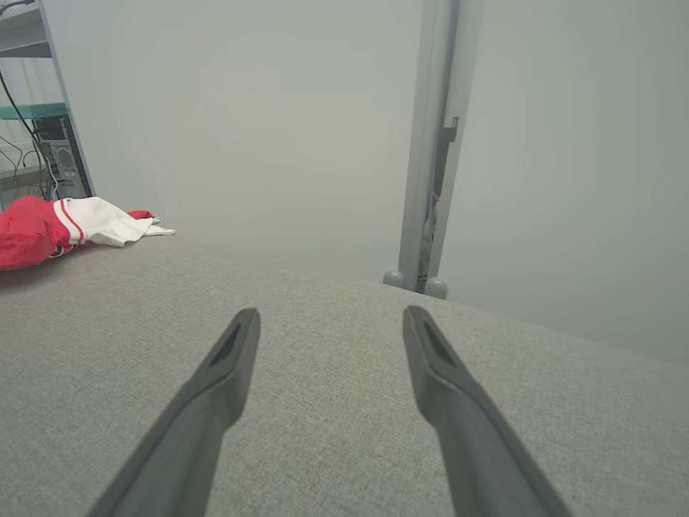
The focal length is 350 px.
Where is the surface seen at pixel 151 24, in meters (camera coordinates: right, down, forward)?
(-0.374, -0.453, 0.651)

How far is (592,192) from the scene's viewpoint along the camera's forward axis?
459 millimetres

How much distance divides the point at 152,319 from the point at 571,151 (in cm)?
50.5

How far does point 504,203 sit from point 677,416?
35.0 cm

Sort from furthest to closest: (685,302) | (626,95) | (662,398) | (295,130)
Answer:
1. (295,130)
2. (685,302)
3. (626,95)
4. (662,398)

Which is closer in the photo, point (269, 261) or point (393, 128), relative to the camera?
point (269, 261)

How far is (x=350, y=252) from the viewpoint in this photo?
659mm

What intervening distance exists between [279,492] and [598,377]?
0.717ft

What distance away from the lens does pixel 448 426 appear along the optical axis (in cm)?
7.4

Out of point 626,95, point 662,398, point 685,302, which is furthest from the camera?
point 685,302

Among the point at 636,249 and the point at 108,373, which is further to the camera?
the point at 636,249

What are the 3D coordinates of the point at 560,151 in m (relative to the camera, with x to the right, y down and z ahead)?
(0.274, -0.136, 0.459)

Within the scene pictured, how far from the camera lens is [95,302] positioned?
28.3 centimetres

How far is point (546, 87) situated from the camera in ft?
1.444

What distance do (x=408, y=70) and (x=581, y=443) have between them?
1.562 feet

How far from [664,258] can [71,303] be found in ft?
2.125

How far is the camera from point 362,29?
500 mm

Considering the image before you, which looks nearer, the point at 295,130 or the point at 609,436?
the point at 609,436

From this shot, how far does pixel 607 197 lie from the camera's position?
1.488 ft

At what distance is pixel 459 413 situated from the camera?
0.234 feet

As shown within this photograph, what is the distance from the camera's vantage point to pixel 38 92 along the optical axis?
5.281ft

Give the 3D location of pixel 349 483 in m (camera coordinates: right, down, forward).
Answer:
(0.002, 0.099, 0.155)

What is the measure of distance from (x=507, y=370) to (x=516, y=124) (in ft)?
1.184
